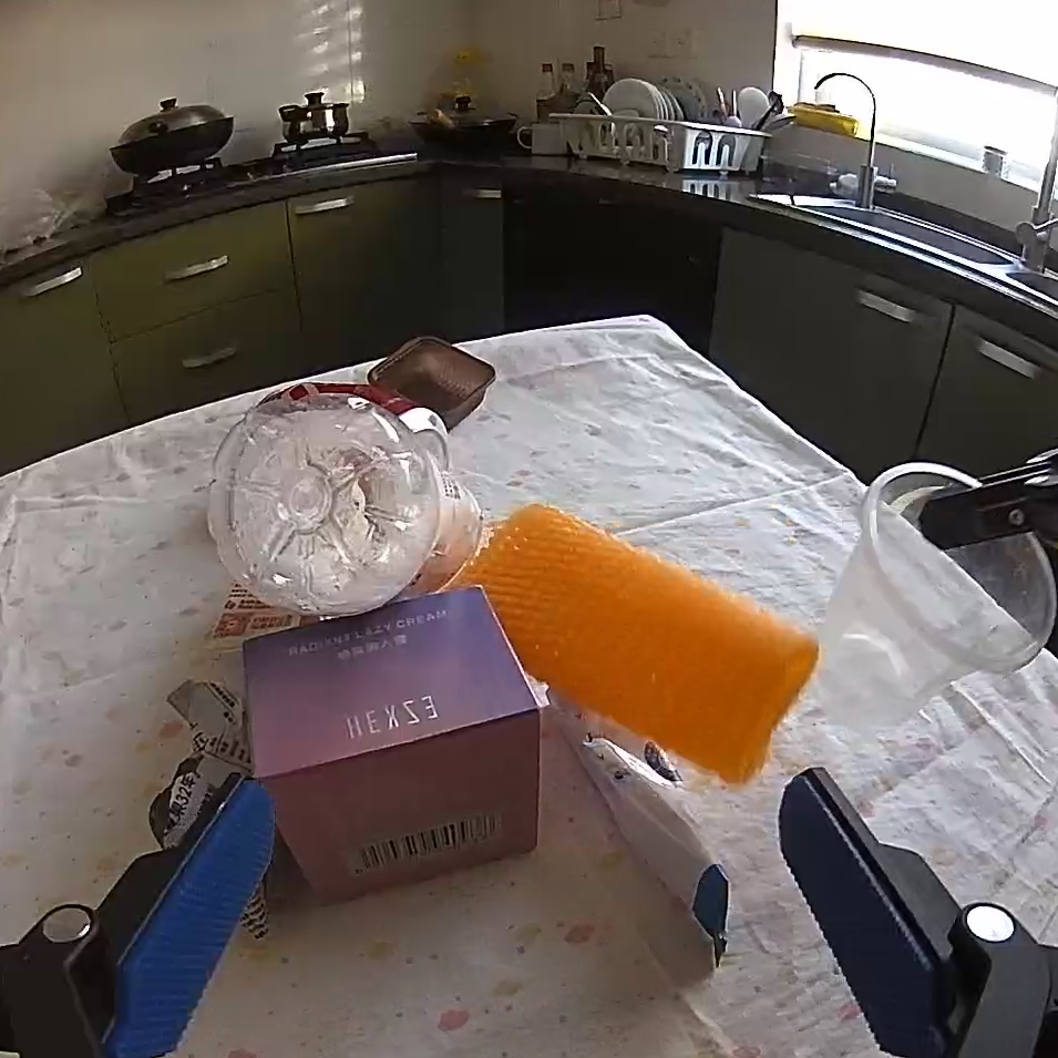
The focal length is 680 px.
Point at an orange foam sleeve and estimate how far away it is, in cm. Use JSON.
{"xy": [619, 628], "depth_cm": 22.8}
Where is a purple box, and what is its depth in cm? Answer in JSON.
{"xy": [398, 759], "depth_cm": 17.0}
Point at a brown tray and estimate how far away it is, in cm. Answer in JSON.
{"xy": [434, 373], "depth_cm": 44.4}
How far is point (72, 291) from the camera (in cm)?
110.9
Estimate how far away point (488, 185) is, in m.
1.313
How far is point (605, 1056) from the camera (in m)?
0.169
